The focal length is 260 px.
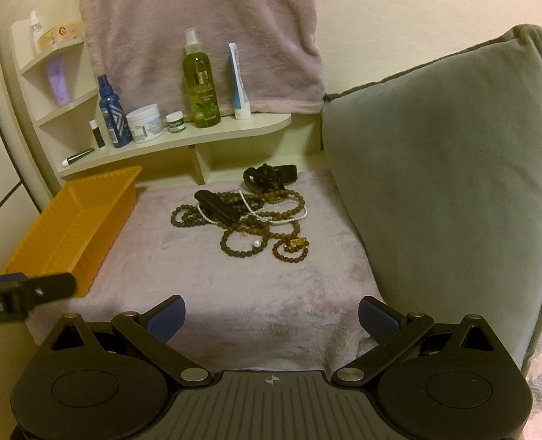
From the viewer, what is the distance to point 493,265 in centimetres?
14.4

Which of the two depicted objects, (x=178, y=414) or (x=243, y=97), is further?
(x=243, y=97)

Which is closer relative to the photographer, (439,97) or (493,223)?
(493,223)

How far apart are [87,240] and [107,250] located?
54mm

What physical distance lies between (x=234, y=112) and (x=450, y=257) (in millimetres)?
390

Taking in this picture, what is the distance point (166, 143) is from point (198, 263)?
220 mm

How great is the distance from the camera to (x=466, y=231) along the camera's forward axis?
0.561 feet

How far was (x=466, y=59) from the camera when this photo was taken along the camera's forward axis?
16.6 cm

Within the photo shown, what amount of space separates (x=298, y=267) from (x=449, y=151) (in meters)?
0.200

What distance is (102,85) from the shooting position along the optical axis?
0.362 metres

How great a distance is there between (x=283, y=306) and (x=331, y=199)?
0.620 feet

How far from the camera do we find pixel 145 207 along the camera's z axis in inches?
16.70

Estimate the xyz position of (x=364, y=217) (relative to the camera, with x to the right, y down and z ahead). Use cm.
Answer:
(10.9, -0.3, 29.6)

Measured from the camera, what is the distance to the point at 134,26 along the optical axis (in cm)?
32.5

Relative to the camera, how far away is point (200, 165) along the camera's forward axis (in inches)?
17.26

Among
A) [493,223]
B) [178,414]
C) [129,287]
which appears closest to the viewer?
[178,414]

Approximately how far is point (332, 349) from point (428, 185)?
0.607 feet

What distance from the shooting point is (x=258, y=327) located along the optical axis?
250 millimetres

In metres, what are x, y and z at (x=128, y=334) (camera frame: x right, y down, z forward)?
(-0.044, 0.035, 0.068)

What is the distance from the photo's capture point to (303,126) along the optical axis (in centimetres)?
47.7

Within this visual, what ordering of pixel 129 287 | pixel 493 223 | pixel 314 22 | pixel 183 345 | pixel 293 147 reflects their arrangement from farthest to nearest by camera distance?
pixel 293 147
pixel 314 22
pixel 129 287
pixel 183 345
pixel 493 223

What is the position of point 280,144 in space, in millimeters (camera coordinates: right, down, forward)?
(19, -147, 502)

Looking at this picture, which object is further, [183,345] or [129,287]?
[129,287]
